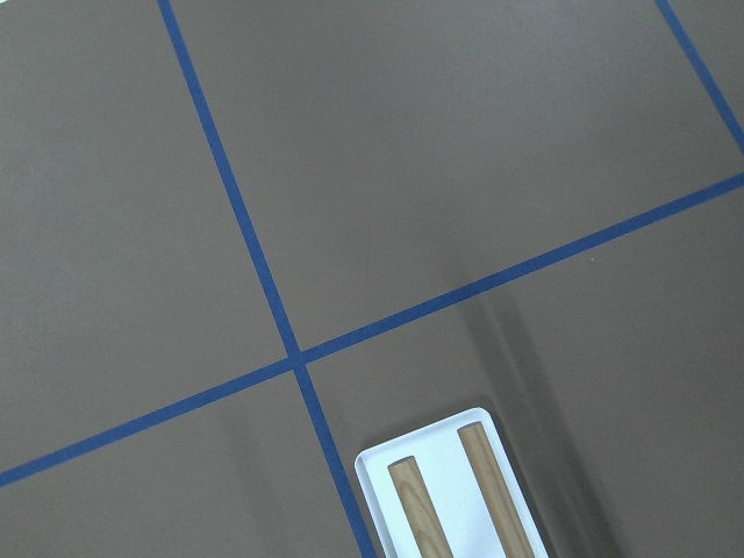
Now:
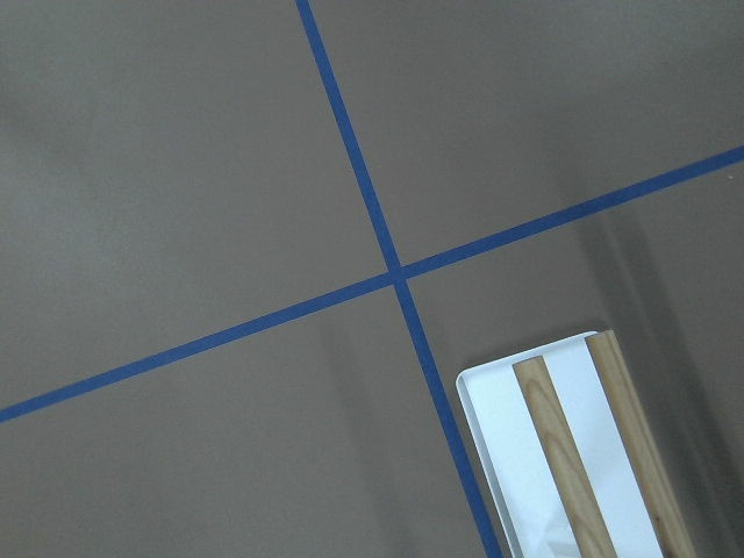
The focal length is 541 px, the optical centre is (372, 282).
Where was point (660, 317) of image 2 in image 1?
[539, 390]
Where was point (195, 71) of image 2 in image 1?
[92, 162]
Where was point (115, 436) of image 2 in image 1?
[9, 541]
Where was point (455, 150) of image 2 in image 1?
[347, 238]
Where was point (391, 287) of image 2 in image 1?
[291, 373]
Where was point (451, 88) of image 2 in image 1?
[342, 180]
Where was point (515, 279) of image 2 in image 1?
[407, 360]
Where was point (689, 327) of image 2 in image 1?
[564, 398]
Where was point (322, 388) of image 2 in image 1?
[225, 478]
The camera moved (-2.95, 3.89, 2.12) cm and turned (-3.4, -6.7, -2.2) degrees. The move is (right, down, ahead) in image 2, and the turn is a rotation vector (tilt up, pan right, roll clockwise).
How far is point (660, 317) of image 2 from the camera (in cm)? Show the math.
Match in image 1: (539, 390)
Lens distortion: small
Corrected for the turn = (539, 390) rotated by (3.4, 6.7, 2.2) degrees = (605, 369)
Shift in x = 605 - 660 = -55 px
Pixels from centre = 605 - 372 = 233 px
Depth = (focal length * move right - pixels from centre * move ahead) / shift = (541 * (-2.95) - 233 * 2.12) / (-55) = (-1595.95 - 493.96) / (-55) = -2089.91 / (-55) = 38.0 cm
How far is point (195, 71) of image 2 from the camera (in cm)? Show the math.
Match in image 1: (92, 162)
Lens distortion: small
Corrected for the turn = (92, 162) rotated by (3.4, 6.7, 2.2) degrees = (170, 126)
Shift in y = 126 - 71 = 55 px
Pixels from centre = 126 - 282 = -156 px
Depth = (focal length * move down - pixels from centre * move ahead) / shift = (541 * 3.89 - (-156) * 2.12) / 55 = (2104.49 - (-330.72)) / 55 = 2435.21 / 55 = 44.3 cm
